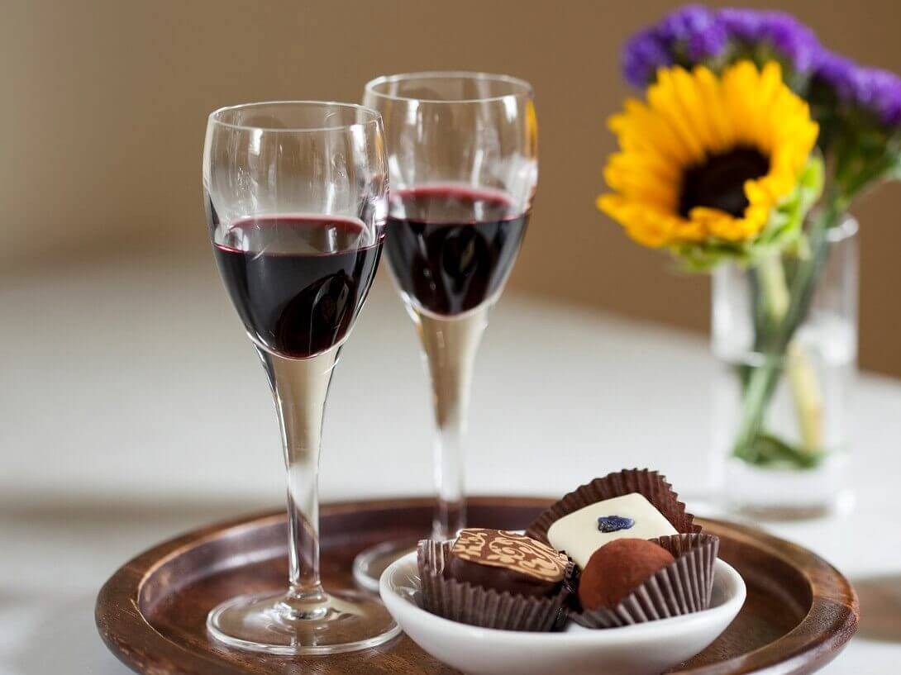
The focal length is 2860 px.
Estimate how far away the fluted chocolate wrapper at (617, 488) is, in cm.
98.1
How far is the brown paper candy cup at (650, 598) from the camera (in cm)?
90.1
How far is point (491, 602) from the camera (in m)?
0.903
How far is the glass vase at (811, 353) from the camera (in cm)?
116.9
